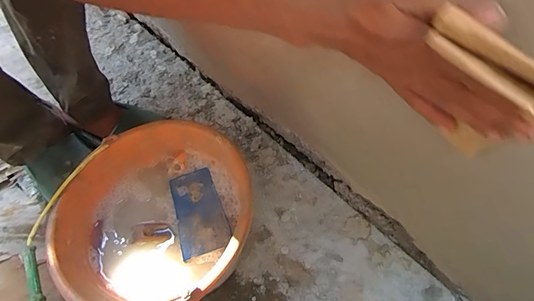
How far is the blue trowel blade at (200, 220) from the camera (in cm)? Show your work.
Edges: (180, 175), (210, 252)
True size ~ 12.6 cm
Apparent size = sqrt((210 - 180)**2 + (252 - 175)**2) = 83 px
Focal length ~ 370 px
Distance = focal length * true size / apparent size = 370 * 12.6 / 83 = 56.2 cm
